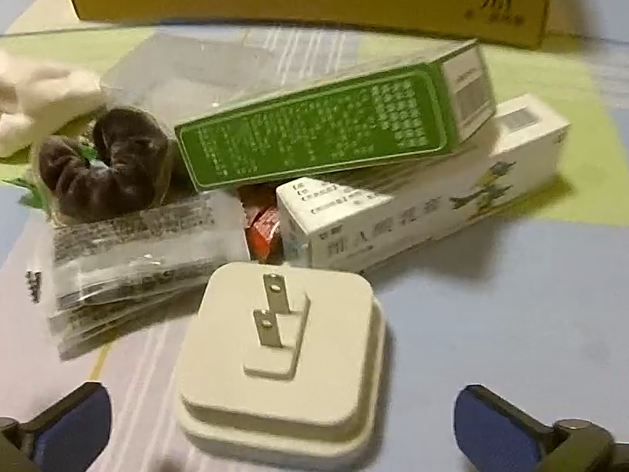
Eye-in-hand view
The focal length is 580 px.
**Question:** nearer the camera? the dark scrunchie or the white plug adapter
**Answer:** The white plug adapter

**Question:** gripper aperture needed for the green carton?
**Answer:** Roughly 3.3 cm

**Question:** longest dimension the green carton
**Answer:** Roughly 12.0 cm

